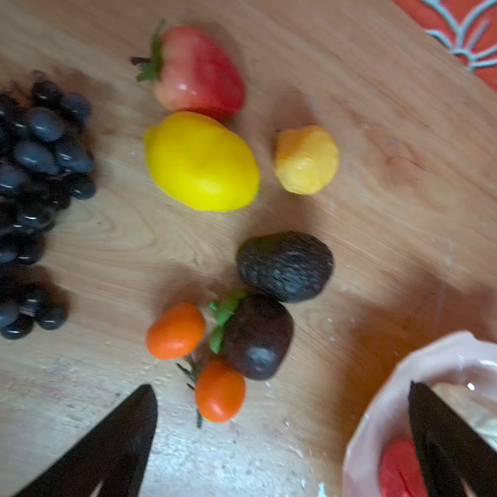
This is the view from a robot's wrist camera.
Operator: Looking at this image, is the yellow fruit @ 201,161 narrow enough for a gripper whose fingers open to 8.8 cm?
Options: No | Yes
Robot: Yes
Operator: How must the yellow fruit @ 201,161 translate in the camera frame (left/right, up/down, forward/back) to arrive where the strawberry @ 193,73 is?
Options: left by 0.9 cm / down by 6.2 cm / forward by 1.0 cm | left by 0.9 cm / up by 6.2 cm / forward by 1.0 cm
Robot: left by 0.9 cm / up by 6.2 cm / forward by 1.0 cm
